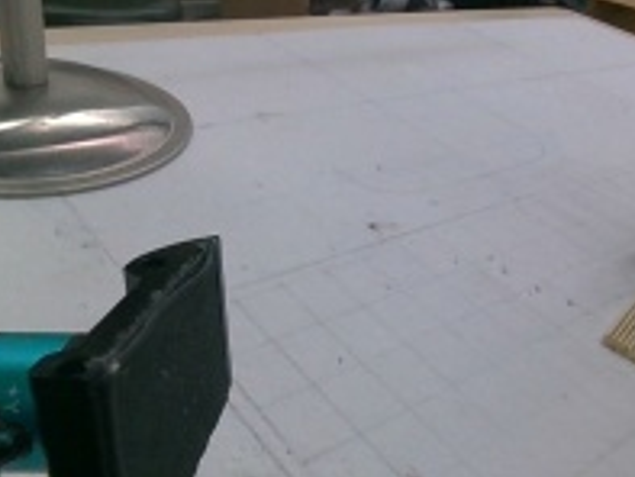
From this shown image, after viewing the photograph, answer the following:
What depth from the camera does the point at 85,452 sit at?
0.225ft

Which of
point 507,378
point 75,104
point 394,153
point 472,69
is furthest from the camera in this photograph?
point 472,69

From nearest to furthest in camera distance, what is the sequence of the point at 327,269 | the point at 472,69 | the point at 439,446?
the point at 439,446, the point at 327,269, the point at 472,69

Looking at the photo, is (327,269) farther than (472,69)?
No

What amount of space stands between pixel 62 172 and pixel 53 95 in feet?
0.192

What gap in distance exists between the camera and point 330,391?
0.222m

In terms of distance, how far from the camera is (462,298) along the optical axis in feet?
0.890

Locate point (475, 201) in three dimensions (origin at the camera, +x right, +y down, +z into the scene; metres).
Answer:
(0.079, -0.018, 0.340)

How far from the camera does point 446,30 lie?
1.967ft

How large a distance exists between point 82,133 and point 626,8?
3028 millimetres

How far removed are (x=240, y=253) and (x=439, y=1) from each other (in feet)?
8.916

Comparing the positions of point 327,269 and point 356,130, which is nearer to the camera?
point 327,269

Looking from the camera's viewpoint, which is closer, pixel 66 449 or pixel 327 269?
pixel 66 449

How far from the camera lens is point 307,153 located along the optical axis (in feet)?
1.192

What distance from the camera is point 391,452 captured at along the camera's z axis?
0.203m

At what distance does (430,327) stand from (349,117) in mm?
189

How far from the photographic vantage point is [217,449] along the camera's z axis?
19.9cm

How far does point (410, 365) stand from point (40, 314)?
123 millimetres

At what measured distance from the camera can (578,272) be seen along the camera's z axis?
297mm

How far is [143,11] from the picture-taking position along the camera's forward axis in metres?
1.205

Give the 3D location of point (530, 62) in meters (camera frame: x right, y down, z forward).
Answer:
(0.174, -0.143, 0.555)

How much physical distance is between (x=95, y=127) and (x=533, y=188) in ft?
0.720

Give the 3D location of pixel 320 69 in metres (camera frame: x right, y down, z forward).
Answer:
(0.004, -0.113, 0.471)
